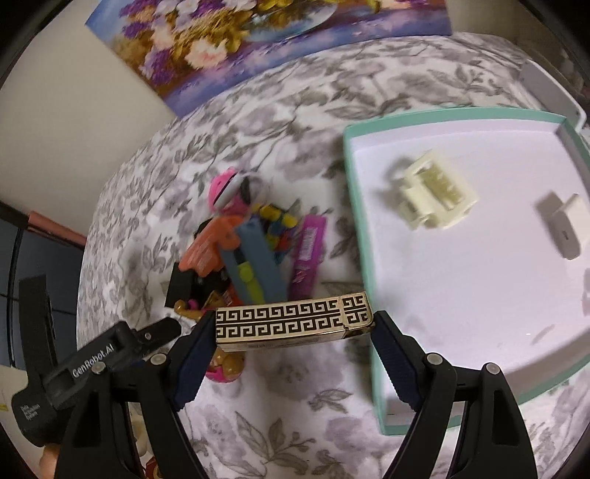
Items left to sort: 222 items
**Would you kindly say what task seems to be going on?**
A gripper is holding a patterned box, apparently to move it between the pile of items and the tray.

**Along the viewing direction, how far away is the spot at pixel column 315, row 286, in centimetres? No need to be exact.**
18

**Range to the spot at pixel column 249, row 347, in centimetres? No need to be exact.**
11

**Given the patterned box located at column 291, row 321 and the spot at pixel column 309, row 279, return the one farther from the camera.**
spot at pixel column 309, row 279

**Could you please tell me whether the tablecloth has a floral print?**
Yes, it does.

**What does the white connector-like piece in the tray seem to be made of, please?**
Plastic

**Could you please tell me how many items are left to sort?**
222 items

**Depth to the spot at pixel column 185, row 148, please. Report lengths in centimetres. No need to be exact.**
34

